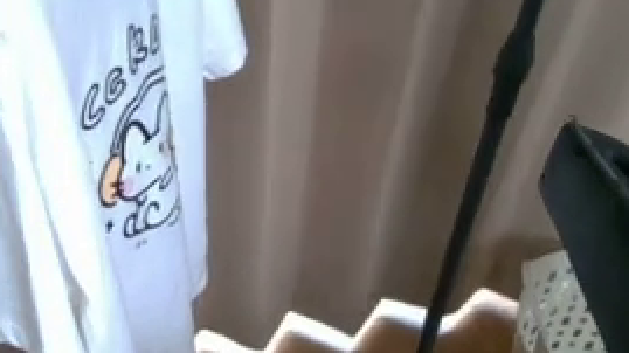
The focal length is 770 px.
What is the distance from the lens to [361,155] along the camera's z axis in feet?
3.89

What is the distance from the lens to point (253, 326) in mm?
1411

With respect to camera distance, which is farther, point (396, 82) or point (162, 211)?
point (396, 82)

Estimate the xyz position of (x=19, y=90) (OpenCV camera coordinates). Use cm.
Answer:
(-16.1, -4.8, 40.5)

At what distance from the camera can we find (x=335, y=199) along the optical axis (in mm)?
1277

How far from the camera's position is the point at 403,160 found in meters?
1.19

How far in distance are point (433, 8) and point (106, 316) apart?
0.62 metres

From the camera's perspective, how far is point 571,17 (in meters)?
1.11

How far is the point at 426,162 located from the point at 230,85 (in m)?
0.44

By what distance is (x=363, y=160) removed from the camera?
3.912 ft

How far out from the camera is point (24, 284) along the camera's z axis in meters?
0.48

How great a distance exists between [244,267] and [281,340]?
0.30 m

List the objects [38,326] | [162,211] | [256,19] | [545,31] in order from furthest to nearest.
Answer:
[545,31] > [256,19] > [162,211] > [38,326]

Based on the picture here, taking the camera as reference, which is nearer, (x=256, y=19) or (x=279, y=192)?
(x=256, y=19)

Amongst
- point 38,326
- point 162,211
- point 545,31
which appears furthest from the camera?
point 545,31

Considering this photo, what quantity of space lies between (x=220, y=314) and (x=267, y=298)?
11.1 cm

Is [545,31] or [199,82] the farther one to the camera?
[545,31]

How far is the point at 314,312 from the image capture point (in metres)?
1.51

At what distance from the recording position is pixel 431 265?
1.50m

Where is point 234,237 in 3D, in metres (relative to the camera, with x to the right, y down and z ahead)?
(-0.132, 0.099, 1.248)

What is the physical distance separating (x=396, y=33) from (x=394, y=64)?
47mm

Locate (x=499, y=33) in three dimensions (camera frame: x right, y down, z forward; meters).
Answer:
(0.259, -0.204, 1.144)

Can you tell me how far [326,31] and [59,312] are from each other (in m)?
0.64
